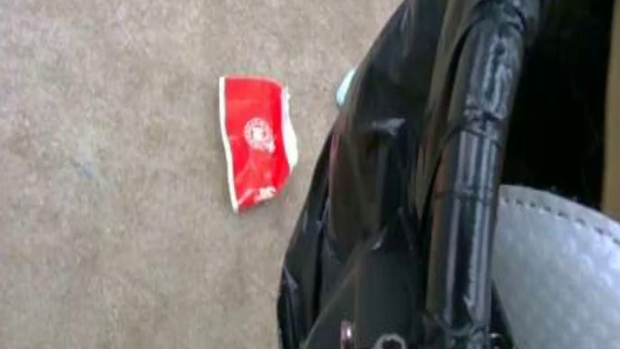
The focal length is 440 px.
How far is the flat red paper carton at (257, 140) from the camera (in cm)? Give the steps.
True size ~ 10.2 cm
Edges: (224, 145), (295, 135)
Size in the image = sqrt((295 - 224)**2 + (145 - 135)**2) = 72 px
Depth = focal length * true size / size in the image = 440 * 10.2 / 72 = 62.3 cm
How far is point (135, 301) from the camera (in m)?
0.505
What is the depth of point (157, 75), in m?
0.609
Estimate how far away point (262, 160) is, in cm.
63.0
